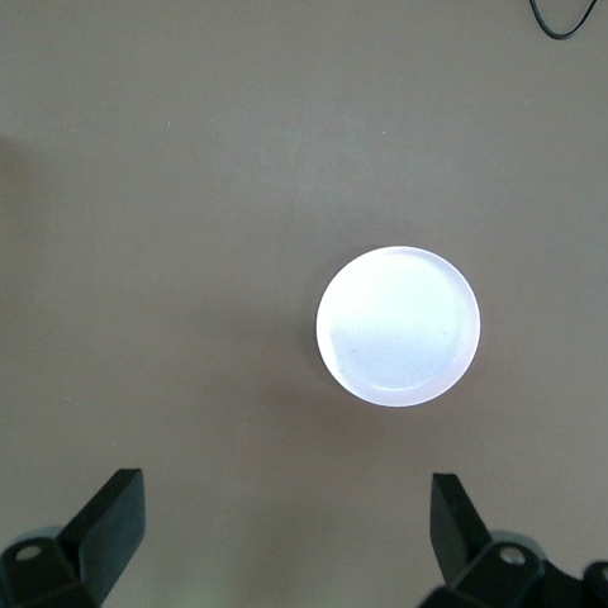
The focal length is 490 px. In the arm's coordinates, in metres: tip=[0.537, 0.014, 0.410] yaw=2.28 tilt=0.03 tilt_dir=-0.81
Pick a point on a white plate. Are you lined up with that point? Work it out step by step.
White plate: at (399, 310)
Going straight down, the gripper lands at: (324, 316)
Error right in the image ~ 0.087 m
Error up in the image ~ 0.005 m
Image right, in the arm's axes = (cos(yaw), sin(yaw)) = (cos(2.28), sin(2.28)) = (-0.651, 0.759)
Image up, in the arm's axes = (-sin(yaw), cos(yaw)) = (-0.759, -0.651)
Move = error right * image right + error up * image up = 0.087 * (-0.651, 0.759) + 0.005 * (-0.759, -0.651) = (-0.060, 0.063) m
Goal = tip + move = (0.537, 0.014) + (-0.060, 0.063) = (0.477, 0.077) m
Distance to move = sqrt((-0.060)**2 + 0.063**2) = 0.087 m
Lined up (within 0.02 m)? 0.087 >= 0.02, so no
